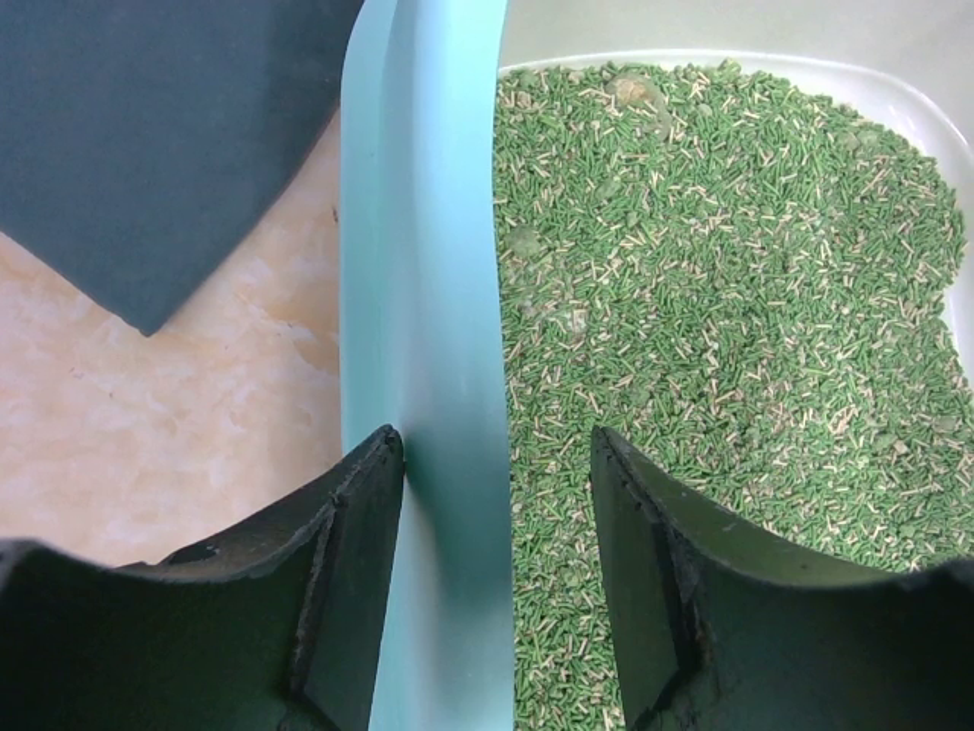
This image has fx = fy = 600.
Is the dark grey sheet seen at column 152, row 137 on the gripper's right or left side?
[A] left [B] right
A
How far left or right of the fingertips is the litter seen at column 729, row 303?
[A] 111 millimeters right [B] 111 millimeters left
A
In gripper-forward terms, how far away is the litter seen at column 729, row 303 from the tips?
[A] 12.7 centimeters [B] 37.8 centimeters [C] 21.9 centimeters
A
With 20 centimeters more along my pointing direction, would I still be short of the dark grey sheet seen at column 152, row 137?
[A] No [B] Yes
A
